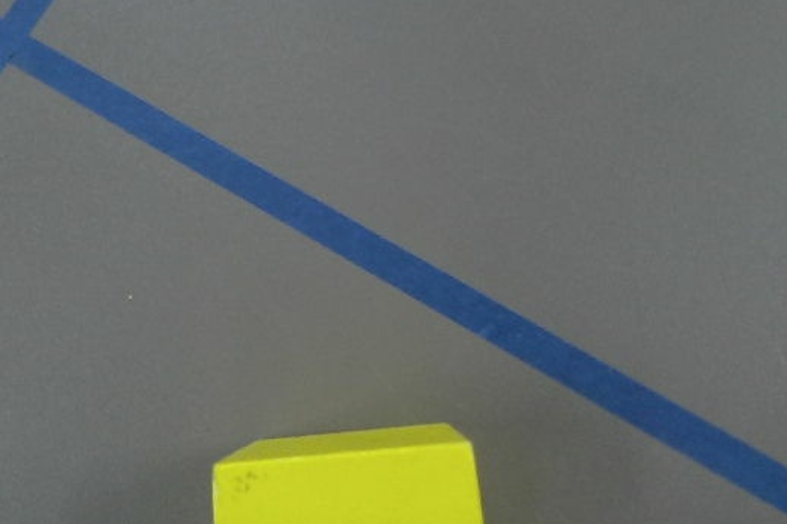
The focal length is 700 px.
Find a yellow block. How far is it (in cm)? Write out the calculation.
Pixel: (380, 498)
Edges: (213, 495), (479, 495)
Size in pixels = 479 - 213 = 266 px
True size ~ 4.9 cm
Distance = focal length * true size / size in pixels = 700 * 4.9 / 266 = 12.9 cm
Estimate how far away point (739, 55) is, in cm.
19.1
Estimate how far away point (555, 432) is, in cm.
17.4
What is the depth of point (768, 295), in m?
0.18
